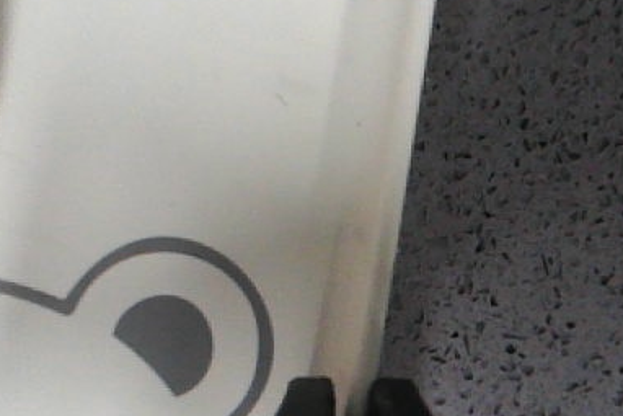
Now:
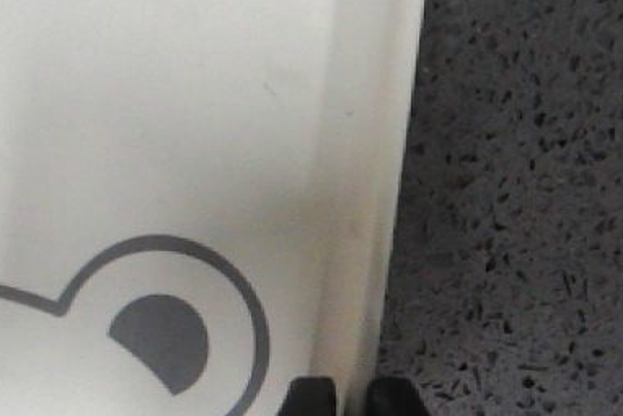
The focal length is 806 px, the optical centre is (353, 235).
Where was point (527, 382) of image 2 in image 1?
[510, 349]
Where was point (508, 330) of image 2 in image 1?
[494, 303]
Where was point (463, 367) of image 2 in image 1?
[455, 335]
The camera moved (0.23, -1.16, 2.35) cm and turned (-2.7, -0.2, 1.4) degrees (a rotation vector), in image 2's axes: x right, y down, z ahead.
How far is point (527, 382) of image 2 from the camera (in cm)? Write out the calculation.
Same point in image 1: (510, 349)
Lens distortion: small
Without the rotation = (510, 349) rotated by (2.7, 0.2, -1.4) degrees = (514, 307)
Parallax in y = 307 − 382 = -75 px
Pixels from centre = 307 − 235 = 72 px
Depth = (focal length × move down − pixels from centre × move ahead) ÷ parallax = (806 × (-1.16) − 72 × 2.35) ÷ (-75) = (-934.96 − 169.2) ÷ (-75) = -1104.16 ÷ (-75) = 14.7 cm
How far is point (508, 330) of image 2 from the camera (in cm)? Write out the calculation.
Same point in image 1: (494, 303)
Lens distortion: small
Without the rotation = (494, 303) rotated by (2.7, 0.2, -1.4) degrees = (498, 261)
Parallax in y = 261 − 330 = -69 px
Pixels from centre = 261 − 235 = 26 px
Depth = (focal length × move down − pixels from centre × move ahead) ÷ parallax = (806 × (-1.16) − 26 × 2.35) ÷ (-69) = (-934.96 − 61.1) ÷ (-69) = -996.06 ÷ (-69) = 14.4 cm
